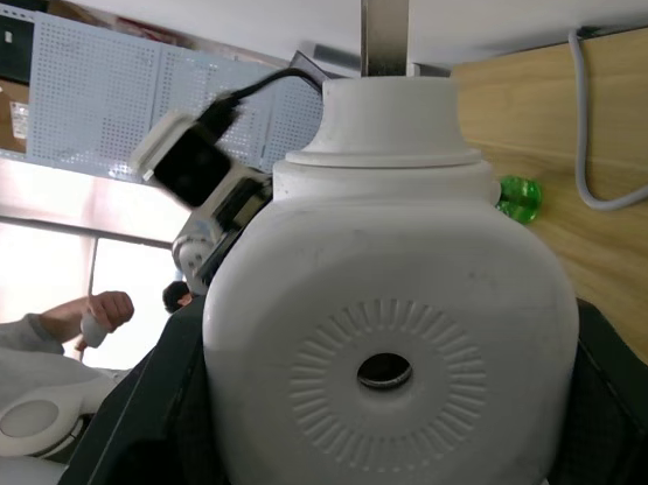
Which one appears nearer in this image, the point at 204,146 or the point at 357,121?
the point at 357,121

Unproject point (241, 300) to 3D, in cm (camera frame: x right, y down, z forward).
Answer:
(-1.2, 0.8, 6.5)

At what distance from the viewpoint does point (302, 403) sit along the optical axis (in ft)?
0.226

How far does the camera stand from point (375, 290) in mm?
65

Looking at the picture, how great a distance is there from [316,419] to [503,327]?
3.1 cm

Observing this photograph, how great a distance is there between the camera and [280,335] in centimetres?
6.5

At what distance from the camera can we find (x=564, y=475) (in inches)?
2.82

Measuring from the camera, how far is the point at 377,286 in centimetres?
6.4

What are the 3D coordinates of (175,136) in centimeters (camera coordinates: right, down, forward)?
(-8.8, -6.3, 27.3)

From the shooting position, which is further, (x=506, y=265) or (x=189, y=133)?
(x=189, y=133)

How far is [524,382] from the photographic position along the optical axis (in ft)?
0.221

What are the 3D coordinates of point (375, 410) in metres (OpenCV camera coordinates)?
(0.008, 0.026, 0.070)

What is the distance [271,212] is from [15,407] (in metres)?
0.367

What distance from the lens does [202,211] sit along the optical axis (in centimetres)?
28.8

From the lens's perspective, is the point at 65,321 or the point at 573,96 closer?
the point at 573,96

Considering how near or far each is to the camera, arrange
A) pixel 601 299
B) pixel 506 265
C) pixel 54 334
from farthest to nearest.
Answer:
pixel 54 334, pixel 601 299, pixel 506 265

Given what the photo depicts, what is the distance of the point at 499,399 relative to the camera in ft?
0.224

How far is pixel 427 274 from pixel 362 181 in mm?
17

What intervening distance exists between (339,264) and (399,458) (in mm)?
34

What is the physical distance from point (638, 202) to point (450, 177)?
0.337 m

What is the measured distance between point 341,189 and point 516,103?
1.684 ft

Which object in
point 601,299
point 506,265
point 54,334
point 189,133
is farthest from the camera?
point 54,334

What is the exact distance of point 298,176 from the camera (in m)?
0.072
